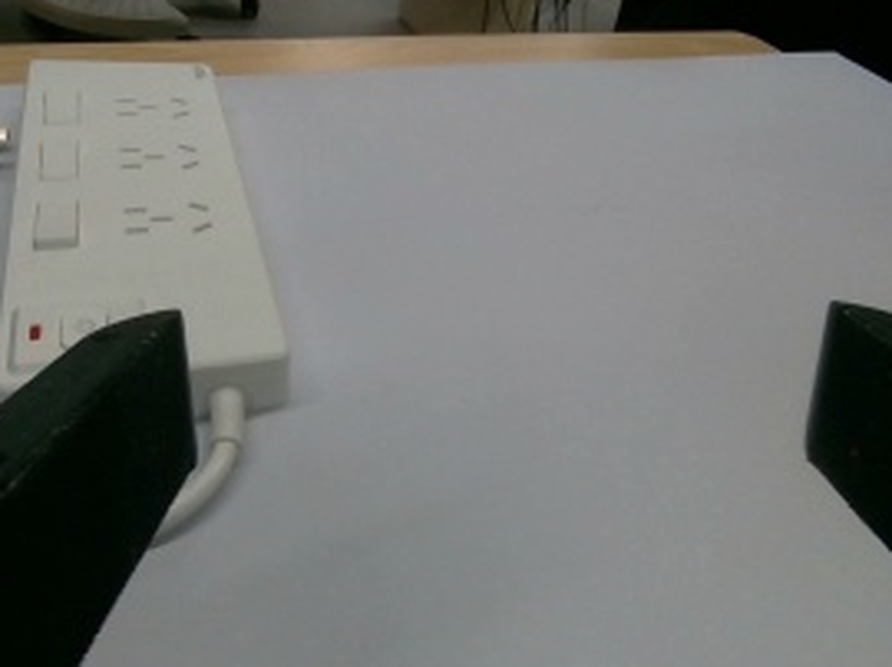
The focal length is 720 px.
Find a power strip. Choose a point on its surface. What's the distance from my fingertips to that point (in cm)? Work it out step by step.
Where the fingertips would meet: at (487, 345), depth ≈ 11.4 cm
Power strip: at (130, 236), depth ≈ 26.1 cm
Ahead = object depth − fingertip depth = 26.1 − 11.4 = 14.7 cm
Right of the fingertips ≈ -11.8 cm
Down from the fingertips ≈ -3.0 cm
Total distance = √(ahead² + right² + down²) = √(14.7² + (-11.8)² + (-3.0)²) = 19.1 cm
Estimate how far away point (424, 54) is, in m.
0.550
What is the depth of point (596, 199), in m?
0.392
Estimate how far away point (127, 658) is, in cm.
17.8
